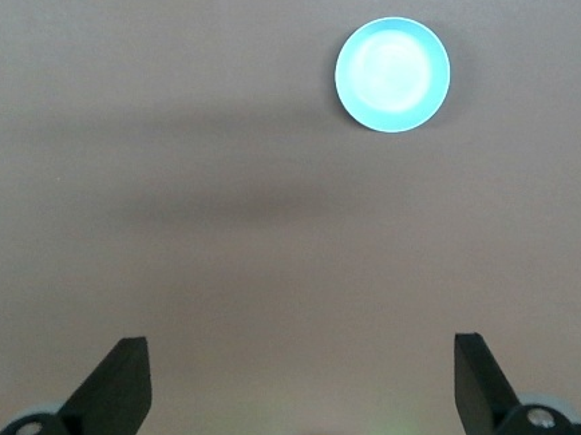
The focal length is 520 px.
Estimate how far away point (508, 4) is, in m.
0.565
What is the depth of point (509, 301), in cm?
64.7
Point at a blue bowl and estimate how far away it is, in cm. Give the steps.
Pixel: (394, 62)
Edge pixels: (335, 74), (449, 74)
Apparent span = 449 − 335 = 114 px
Real span ≈ 12.4 cm
Depth = focal length × real span ÷ apparent span = 520 × 12.4 ÷ 114 = 56.6 cm
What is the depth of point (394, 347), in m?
0.670
